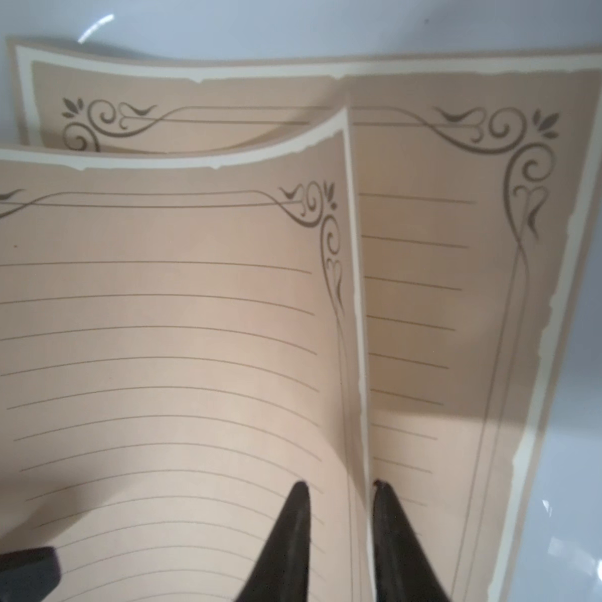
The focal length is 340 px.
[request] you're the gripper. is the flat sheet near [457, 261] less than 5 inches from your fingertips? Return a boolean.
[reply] True
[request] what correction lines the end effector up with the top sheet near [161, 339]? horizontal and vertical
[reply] Left 2.6 inches / up 0.9 inches
